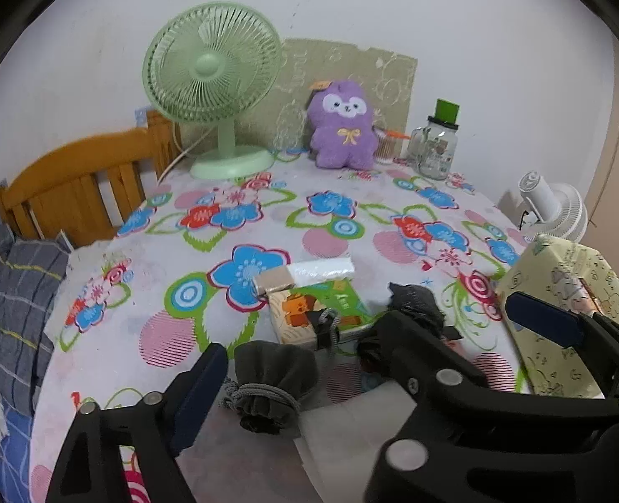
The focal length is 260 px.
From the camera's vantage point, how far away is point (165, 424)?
5.8 centimetres

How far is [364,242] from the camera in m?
0.304

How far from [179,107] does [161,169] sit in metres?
0.282

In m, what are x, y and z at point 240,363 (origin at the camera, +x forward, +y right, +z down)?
(0.146, -0.044, 0.069)

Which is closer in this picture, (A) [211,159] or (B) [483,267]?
(B) [483,267]

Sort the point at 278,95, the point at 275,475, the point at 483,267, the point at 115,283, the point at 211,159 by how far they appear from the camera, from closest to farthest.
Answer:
1. the point at 275,475
2. the point at 115,283
3. the point at 483,267
4. the point at 211,159
5. the point at 278,95

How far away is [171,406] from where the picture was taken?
0.065 meters

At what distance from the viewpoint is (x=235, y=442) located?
0.421ft

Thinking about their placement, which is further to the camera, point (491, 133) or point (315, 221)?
point (491, 133)

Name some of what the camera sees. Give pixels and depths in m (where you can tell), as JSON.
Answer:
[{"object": "green lid", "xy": [447, 111], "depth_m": 0.430}, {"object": "white fan", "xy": [552, 211]}, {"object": "purple plush", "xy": [343, 128], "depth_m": 0.461}, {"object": "grey drawstring pouch", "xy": [273, 377], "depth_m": 0.134}, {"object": "flowered tablecloth", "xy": [239, 344]}, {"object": "green tissue pack", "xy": [314, 307], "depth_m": 0.194}]

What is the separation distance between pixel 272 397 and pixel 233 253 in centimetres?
18.2

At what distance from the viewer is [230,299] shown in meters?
0.225

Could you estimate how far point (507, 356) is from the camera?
0.179m

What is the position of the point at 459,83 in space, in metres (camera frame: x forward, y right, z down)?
(0.489, 0.389, -0.464)

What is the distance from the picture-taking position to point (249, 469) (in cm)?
11.4

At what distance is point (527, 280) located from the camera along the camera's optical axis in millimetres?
181

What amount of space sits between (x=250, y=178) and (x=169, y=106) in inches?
7.83

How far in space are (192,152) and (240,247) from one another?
1.419 feet
